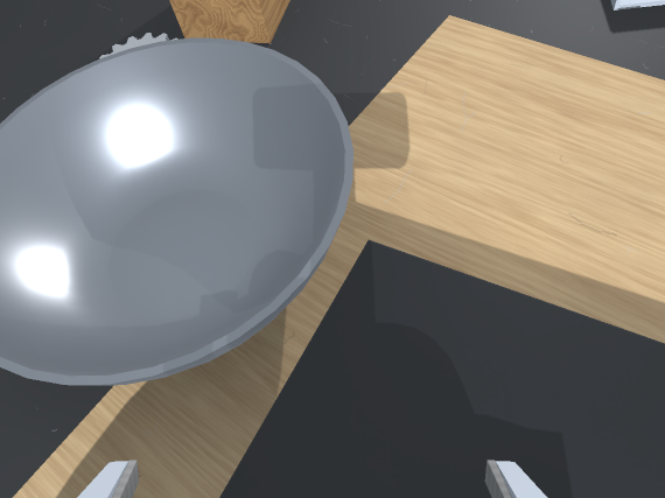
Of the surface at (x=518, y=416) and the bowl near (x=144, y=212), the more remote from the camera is the bowl near (x=144, y=212).
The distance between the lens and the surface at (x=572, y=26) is 31.7 centimeters.
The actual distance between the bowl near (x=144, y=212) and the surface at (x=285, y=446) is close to 18.2 centimeters.
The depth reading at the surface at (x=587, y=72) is 29.8 centimeters.
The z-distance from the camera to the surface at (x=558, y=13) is 32.4 centimeters.
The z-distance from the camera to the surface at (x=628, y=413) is 12.4 centimeters.
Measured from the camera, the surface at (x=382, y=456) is 12.5 centimeters away.
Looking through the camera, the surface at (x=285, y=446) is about 12.9 centimeters away.
